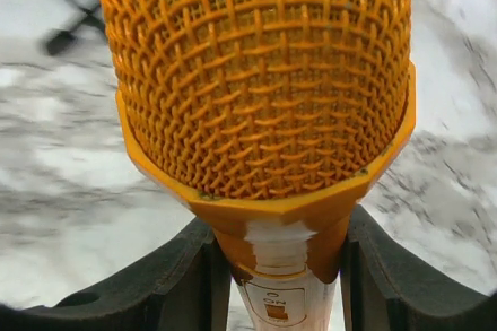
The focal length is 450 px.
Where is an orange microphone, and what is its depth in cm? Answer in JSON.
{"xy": [258, 38], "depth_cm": 6.3}
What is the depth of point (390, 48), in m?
0.071
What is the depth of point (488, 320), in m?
0.035
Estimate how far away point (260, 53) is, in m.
0.064
